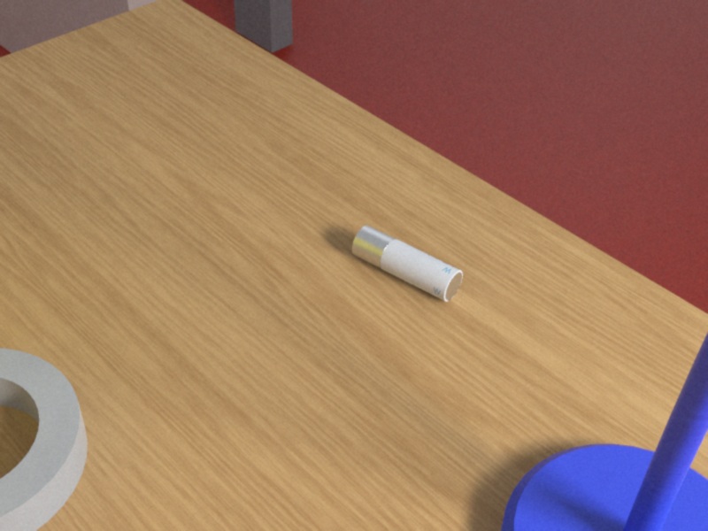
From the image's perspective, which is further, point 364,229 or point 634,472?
point 364,229

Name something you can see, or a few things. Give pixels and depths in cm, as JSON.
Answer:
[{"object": "battery", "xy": [407, 263], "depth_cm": 58.3}]

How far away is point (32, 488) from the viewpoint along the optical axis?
44.9cm

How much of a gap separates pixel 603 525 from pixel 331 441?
0.472 ft

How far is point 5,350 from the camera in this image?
514mm

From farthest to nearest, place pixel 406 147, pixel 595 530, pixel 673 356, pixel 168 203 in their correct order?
pixel 406 147, pixel 168 203, pixel 673 356, pixel 595 530

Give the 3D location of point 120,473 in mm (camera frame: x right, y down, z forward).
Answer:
(-119, 106, 486)

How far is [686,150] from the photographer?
2.106m

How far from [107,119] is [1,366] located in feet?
0.895

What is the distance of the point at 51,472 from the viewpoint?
45.6cm

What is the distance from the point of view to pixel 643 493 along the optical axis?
0.409 meters

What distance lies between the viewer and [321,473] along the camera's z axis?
1.603 feet

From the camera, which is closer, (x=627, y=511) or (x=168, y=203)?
(x=627, y=511)

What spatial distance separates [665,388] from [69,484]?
0.326 metres

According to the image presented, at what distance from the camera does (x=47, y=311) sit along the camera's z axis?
0.570m

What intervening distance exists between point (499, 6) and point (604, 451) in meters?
2.276

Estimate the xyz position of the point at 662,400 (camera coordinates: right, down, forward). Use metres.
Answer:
(0.172, 0.075, 0.530)

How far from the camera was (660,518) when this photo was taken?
0.414 metres
